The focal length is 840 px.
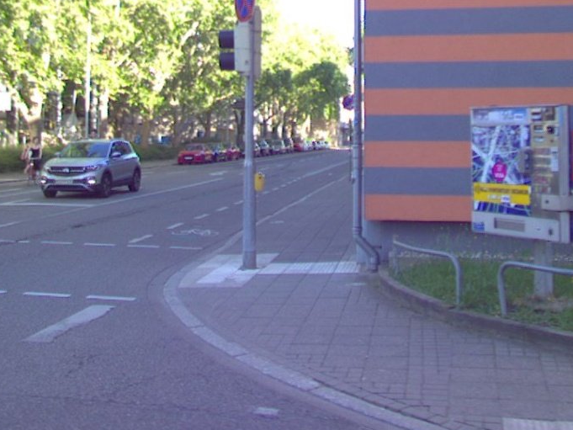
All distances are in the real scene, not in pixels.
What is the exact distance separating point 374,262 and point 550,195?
421cm

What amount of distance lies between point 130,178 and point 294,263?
1397 centimetres

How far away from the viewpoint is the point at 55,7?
41.1 meters

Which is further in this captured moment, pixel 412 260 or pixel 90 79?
pixel 90 79

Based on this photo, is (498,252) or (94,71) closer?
(498,252)

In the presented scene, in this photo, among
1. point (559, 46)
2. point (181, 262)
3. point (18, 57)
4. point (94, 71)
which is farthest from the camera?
point (94, 71)

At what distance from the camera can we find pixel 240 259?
1181cm

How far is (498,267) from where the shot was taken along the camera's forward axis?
8673 mm

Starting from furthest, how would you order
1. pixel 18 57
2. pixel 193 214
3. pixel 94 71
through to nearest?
pixel 94 71 > pixel 18 57 > pixel 193 214

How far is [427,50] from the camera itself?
29.5 feet

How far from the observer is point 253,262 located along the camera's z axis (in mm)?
11534

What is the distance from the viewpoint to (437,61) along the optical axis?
9.00 metres

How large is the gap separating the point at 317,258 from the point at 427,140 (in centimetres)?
312

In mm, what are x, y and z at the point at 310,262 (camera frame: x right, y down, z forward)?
(313, 593, 11267)

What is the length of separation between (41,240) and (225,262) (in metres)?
4.11

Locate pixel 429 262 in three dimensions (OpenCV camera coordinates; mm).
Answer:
(1471, 464, 8834)

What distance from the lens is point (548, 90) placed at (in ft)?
29.1

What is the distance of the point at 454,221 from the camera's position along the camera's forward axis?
911 cm

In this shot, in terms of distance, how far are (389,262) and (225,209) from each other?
12135mm

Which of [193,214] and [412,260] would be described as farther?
[193,214]

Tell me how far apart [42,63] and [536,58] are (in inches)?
1630

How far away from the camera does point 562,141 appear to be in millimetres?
6279

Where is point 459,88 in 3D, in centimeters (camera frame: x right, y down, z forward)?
(185, -132, 895)
